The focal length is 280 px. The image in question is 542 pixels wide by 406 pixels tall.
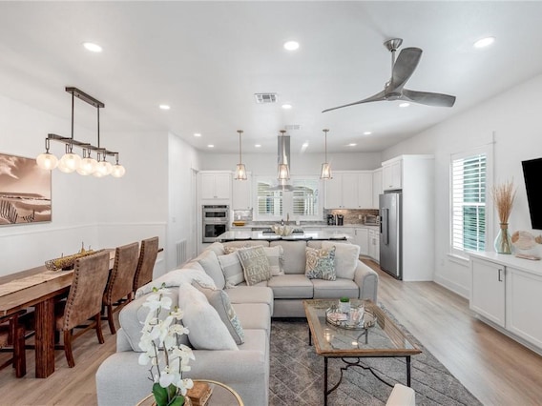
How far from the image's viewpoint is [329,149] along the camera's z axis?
24.8 ft

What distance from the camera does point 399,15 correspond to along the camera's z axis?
211 cm

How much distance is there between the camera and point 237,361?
1643 millimetres

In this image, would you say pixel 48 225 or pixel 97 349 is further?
pixel 48 225

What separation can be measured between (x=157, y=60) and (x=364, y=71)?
2133 millimetres

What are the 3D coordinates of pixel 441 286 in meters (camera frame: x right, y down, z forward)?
(3.06, 1.50, 5.05)

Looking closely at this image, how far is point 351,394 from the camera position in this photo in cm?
222

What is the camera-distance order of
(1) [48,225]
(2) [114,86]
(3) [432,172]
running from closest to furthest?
(2) [114,86]
(1) [48,225]
(3) [432,172]

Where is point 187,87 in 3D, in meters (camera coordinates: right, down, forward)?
(-1.01, -1.41, 3.48)

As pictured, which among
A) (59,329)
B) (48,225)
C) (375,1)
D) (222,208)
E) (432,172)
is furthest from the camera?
(222,208)

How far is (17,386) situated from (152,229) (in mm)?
3326

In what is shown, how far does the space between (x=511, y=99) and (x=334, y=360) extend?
3811 mm

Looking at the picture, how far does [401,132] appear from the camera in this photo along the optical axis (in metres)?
5.85

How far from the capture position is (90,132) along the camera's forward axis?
17.6ft

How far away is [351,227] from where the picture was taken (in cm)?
767

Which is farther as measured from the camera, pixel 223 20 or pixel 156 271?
pixel 156 271

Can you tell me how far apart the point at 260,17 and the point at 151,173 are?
165 inches

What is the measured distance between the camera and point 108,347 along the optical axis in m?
3.10

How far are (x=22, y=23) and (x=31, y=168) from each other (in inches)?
99.3

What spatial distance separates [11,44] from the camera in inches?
100

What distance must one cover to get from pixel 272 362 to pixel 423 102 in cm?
283

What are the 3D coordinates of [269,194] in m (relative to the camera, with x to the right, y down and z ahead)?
(-0.03, -0.23, 7.98)

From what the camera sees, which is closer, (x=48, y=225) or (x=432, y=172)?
(x=48, y=225)
